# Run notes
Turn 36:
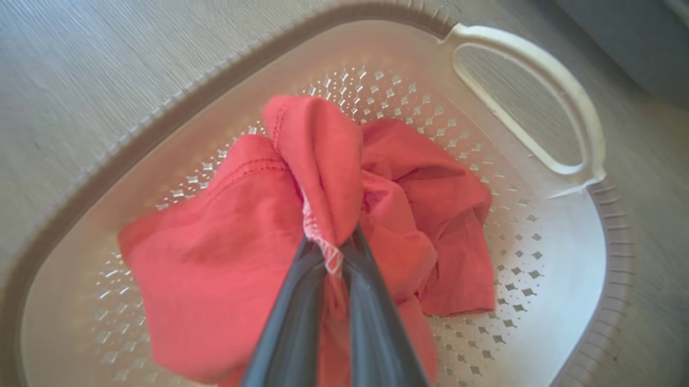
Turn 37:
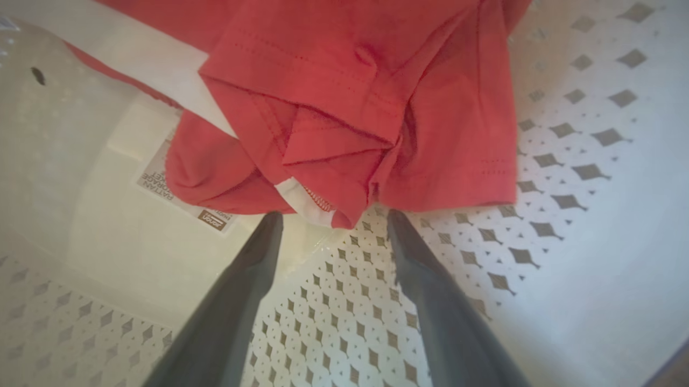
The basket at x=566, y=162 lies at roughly 0.096 m from the camera.
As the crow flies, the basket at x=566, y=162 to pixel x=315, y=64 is 0.101 m.
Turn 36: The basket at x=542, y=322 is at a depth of 0.151 m.
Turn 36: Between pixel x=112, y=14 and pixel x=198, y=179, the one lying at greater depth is pixel x=112, y=14.
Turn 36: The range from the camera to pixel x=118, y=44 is 0.300 m.
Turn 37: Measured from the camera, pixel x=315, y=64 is 0.102 m away.
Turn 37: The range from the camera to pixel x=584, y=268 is 0.080 m.
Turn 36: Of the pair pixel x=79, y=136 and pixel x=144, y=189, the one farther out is pixel x=79, y=136.
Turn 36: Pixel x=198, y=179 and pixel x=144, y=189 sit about 0.032 m from each other.
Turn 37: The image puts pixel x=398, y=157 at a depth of 0.128 m.
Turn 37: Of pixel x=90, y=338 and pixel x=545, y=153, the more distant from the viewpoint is pixel x=90, y=338.
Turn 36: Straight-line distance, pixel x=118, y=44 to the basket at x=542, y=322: 0.480 m.
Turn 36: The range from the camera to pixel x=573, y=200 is 0.149 m.
